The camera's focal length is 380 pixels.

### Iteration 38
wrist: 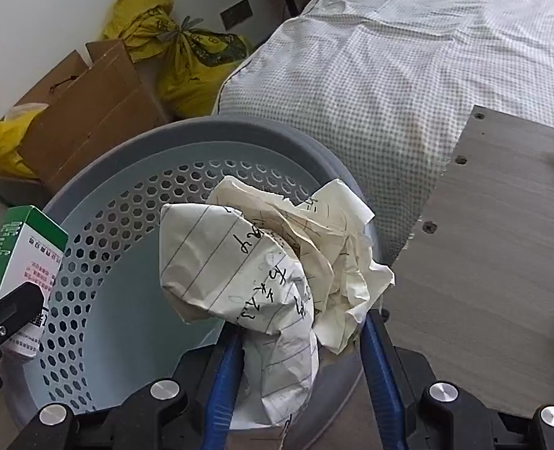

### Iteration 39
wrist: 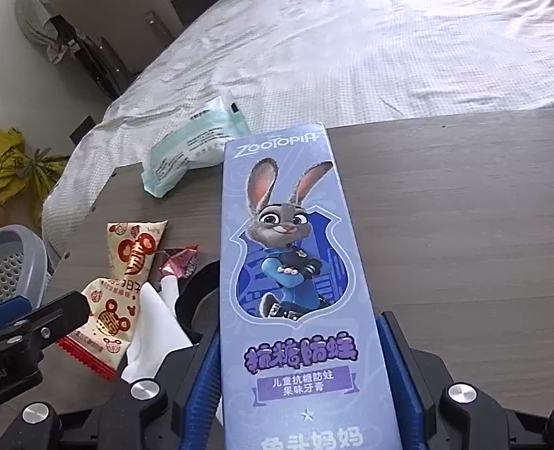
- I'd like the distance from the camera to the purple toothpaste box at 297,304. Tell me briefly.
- Estimated at 10 cm.
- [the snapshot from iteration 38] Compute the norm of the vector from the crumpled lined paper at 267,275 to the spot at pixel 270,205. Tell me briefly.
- It comes to 2 cm.
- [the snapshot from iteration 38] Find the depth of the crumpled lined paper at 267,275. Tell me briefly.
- The camera is 10 cm from the crumpled lined paper at 267,275.
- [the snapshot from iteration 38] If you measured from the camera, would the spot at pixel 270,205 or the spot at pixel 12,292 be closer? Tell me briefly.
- The spot at pixel 270,205 is closer to the camera.
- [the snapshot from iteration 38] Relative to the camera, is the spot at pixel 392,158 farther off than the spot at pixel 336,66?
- Nope.
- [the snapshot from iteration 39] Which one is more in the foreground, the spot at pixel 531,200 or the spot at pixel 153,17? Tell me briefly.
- It's the spot at pixel 531,200.
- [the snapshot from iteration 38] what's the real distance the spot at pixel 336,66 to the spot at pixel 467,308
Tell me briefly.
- Straight line: 40 cm.
